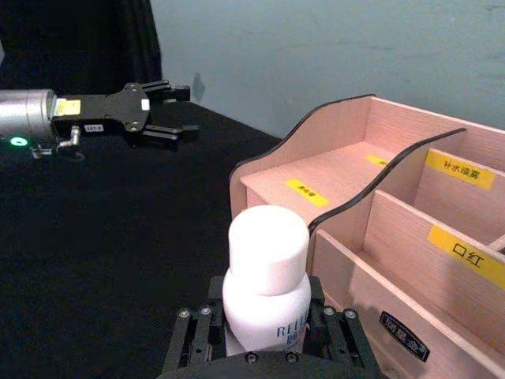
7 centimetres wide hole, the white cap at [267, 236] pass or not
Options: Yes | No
Yes
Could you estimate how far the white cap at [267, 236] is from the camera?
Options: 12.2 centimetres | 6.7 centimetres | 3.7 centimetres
12.2 centimetres
